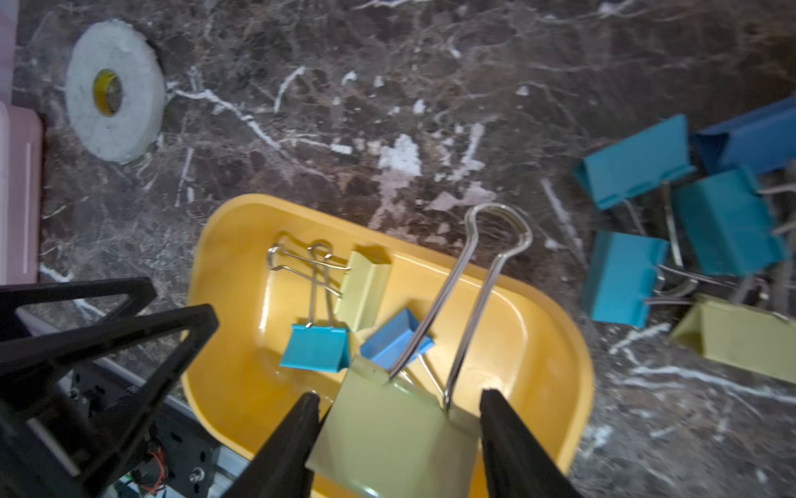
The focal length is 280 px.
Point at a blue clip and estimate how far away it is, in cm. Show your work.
Location: (628, 168)
Edges: (626, 138), (649, 190)
Apparent span = √((649 − 626)² + (190 − 138)²) = 57 px
Real span ≈ 3.2 cm
Distance = focal length × real span ÷ apparent span = 280 × 3.2 ÷ 57 = 15.7 cm
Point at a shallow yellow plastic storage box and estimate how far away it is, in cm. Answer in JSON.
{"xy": [529, 358], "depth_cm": 19.4}
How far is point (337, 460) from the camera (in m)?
0.080
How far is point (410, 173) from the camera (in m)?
0.213
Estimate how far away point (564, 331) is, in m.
0.134
